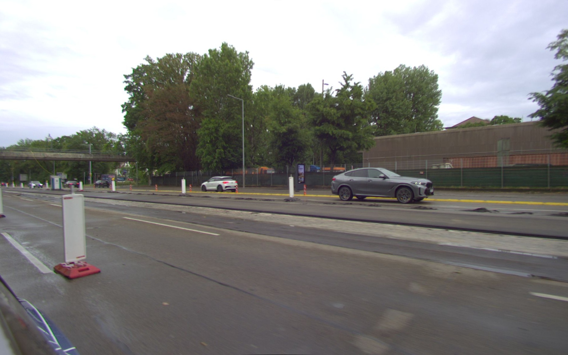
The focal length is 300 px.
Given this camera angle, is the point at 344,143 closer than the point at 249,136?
Yes

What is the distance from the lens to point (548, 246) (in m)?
5.71

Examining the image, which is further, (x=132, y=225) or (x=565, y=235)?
(x=132, y=225)

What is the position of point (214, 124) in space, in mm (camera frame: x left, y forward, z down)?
(8906, 40676, -6921)

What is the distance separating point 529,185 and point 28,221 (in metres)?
27.9

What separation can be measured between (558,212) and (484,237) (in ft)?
17.7

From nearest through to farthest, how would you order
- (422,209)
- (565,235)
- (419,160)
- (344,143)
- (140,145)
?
1. (565,235)
2. (422,209)
3. (344,143)
4. (419,160)
5. (140,145)

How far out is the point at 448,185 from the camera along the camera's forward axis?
2331cm

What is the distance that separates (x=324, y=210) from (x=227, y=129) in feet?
104

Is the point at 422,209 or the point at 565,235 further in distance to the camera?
the point at 422,209

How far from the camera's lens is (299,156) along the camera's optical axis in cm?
3374

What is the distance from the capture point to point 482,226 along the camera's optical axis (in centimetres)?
746

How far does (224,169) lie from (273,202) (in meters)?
30.2

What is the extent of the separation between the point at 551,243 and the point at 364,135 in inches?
982

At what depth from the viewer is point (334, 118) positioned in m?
26.6

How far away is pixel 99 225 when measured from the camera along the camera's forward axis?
9751 millimetres

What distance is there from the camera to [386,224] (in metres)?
8.39

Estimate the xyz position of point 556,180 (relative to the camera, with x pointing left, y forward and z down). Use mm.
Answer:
(-17961, 19157, 268)

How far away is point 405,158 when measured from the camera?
45008 millimetres

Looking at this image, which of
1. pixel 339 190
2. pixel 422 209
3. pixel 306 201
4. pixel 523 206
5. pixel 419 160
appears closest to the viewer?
pixel 422 209

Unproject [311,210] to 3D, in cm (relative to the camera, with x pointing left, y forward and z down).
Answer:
(-128, 1165, 132)

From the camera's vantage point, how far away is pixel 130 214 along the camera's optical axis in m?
12.7

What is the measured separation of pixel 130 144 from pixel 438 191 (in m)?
59.2
